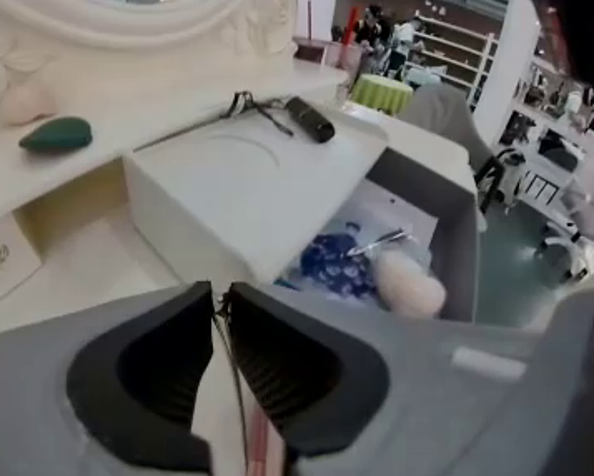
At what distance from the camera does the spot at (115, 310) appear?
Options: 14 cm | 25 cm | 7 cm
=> 7 cm
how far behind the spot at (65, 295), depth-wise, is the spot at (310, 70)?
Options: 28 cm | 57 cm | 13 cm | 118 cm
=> 28 cm
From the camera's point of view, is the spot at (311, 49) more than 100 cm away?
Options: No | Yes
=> No
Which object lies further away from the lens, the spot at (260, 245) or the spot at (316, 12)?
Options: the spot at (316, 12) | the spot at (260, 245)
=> the spot at (316, 12)
